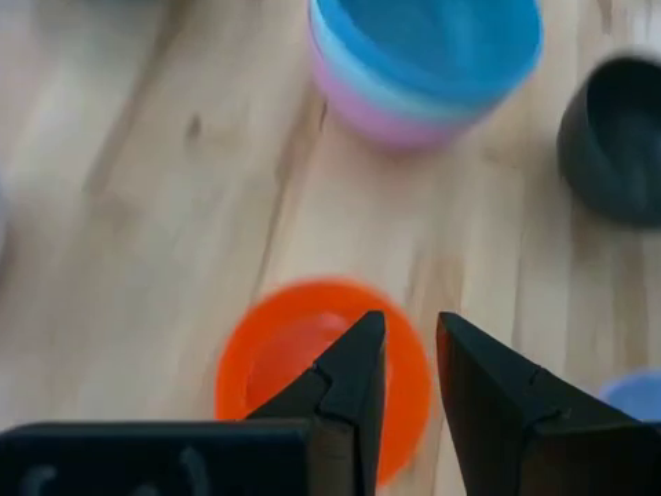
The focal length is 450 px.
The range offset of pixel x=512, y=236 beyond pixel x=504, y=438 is 282 mm.
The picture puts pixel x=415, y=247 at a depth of 324 mm.
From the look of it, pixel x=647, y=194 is 355 mm from the camera.
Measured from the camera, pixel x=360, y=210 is 324 mm away.
